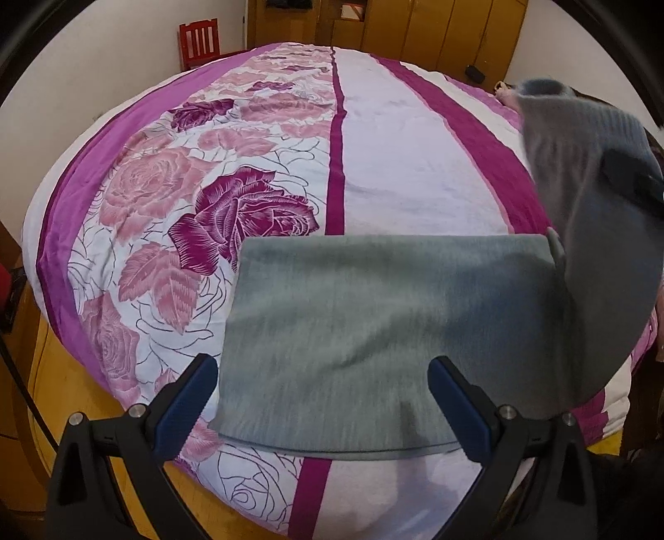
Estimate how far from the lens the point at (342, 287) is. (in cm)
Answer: around 17.3cm
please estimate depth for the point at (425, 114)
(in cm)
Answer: around 37.2cm
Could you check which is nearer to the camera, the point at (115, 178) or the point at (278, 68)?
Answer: the point at (115, 178)
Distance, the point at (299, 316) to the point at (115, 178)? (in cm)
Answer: around 25.5cm
